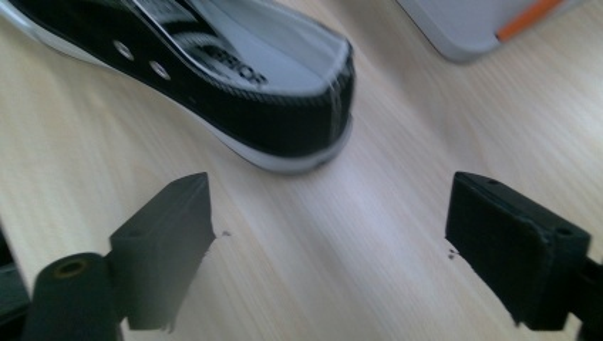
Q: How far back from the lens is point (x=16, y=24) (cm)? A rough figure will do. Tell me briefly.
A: It's about 18 cm away.
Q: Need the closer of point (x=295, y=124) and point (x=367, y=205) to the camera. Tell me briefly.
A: Point (x=295, y=124) is closer to the camera.
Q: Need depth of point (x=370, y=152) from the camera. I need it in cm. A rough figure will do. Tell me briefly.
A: Point (x=370, y=152) sits about 19 cm away.
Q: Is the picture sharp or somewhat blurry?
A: Somewhat blurry
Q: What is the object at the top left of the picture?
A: A black and white shoe
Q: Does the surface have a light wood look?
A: Yes, it does
